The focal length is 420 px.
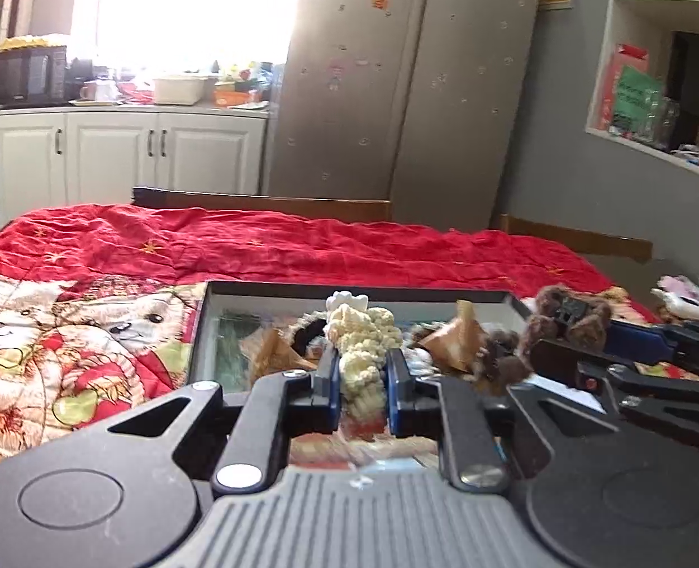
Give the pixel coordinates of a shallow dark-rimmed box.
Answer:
[356,287]

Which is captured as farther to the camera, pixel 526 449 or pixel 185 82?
pixel 185 82

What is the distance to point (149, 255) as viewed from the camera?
0.445 meters

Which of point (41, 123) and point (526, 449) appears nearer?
point (526, 449)

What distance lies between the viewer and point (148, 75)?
5.335 feet

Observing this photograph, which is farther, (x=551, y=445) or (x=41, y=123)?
(x=41, y=123)

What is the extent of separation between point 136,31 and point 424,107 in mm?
1539

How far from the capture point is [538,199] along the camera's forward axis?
1.452 m

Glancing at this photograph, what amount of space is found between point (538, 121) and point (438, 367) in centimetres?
144.7

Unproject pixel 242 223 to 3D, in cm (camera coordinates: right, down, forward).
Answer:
(-15.0, -8.2, 56.3)

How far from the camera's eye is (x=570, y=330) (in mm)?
179

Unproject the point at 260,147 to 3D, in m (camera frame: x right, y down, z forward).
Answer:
(-0.378, -0.567, 1.649)

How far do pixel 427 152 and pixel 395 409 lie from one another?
1471 mm

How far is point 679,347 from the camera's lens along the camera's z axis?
0.540ft

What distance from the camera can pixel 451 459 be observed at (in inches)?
2.62

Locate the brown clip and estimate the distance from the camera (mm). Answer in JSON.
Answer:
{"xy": [563, 317], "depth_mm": 190}

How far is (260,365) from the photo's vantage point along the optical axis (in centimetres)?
27.8

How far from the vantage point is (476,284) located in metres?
0.526

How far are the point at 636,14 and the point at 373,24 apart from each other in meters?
0.958
